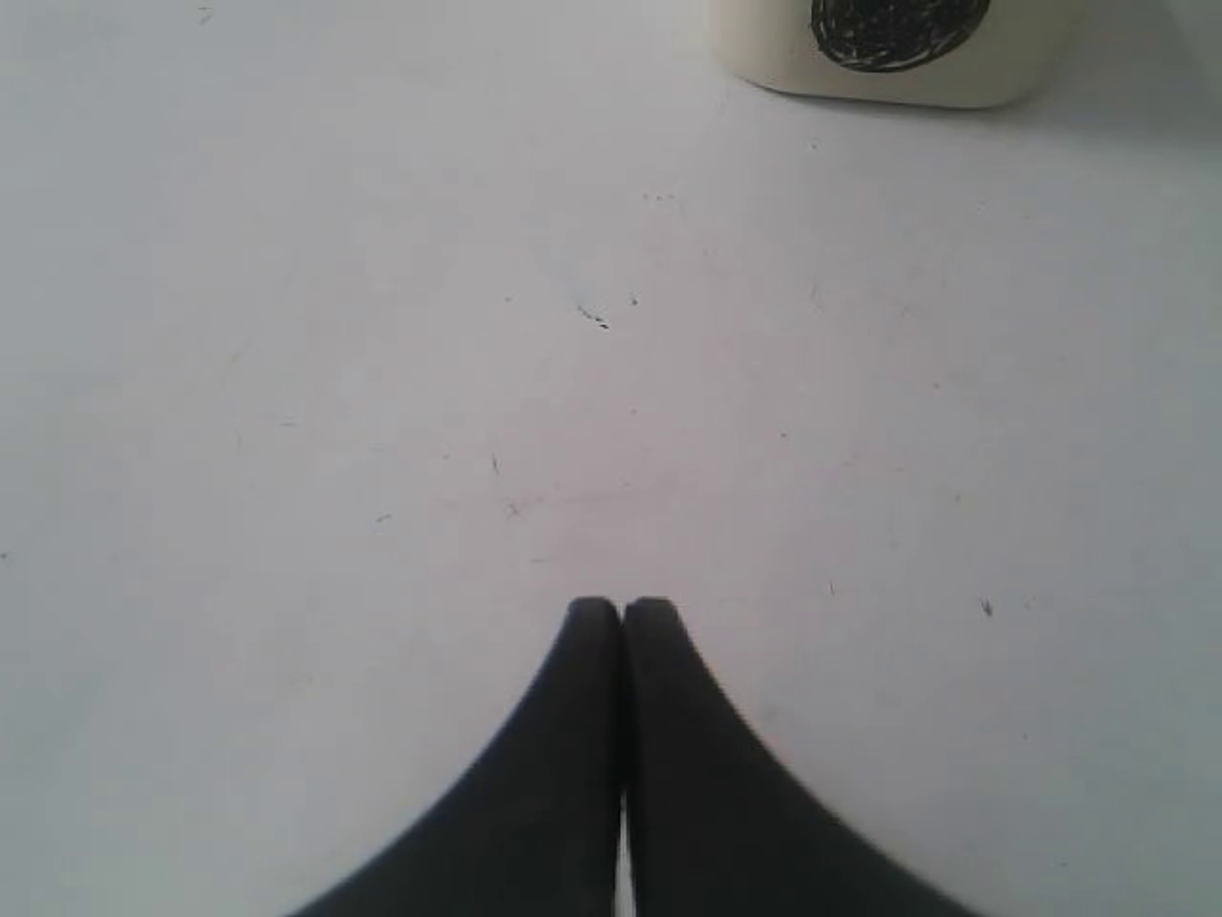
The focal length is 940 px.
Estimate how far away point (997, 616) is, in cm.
24.7
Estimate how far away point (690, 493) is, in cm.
26.7
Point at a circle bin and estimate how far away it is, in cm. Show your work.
Pixel: (890, 39)
Opposite edges: (716, 53), (1056, 53)
Apparent size = 1056 − 716 = 340 px
Actual size ≈ 13.9 cm
Distance from the camera = focal length × actual size ÷ apparent size = 940 × 13.9 ÷ 340 = 38.4 cm
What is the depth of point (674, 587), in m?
0.247
